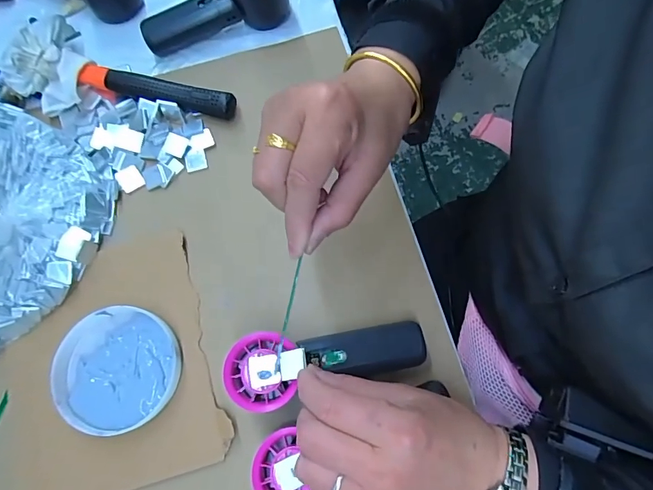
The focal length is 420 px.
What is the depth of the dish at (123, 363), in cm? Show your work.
Edge pixels: (50, 371), (182, 371)
True span ~ 11.1 cm
Apparent span = 182 - 50 = 132 px
Distance = focal length * true span / apparent span = 420 * 11.1 / 132 = 35.3 cm
